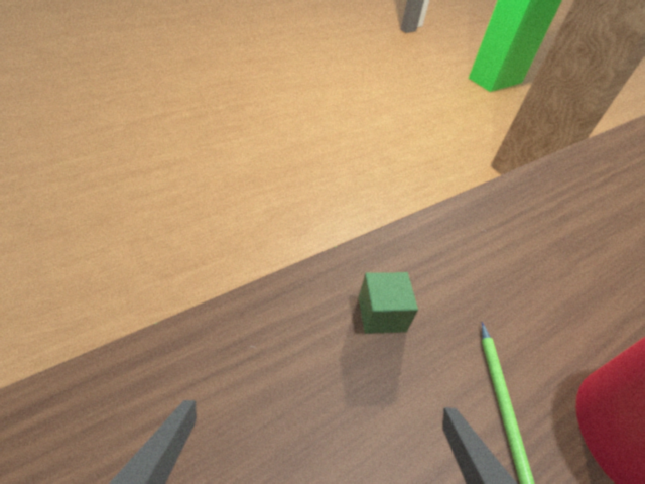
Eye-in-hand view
From the camera's viewpoint, the farther of the spot at (x=253, y=239) and the pen at (x=506, y=410) is the spot at (x=253, y=239).
In the real scene, the cube at (x=387, y=303) and the pen at (x=506, y=410) are separated by 95mm, point to point.
From where the picture was taken, the cube at (x=387, y=303) is about 259mm away.
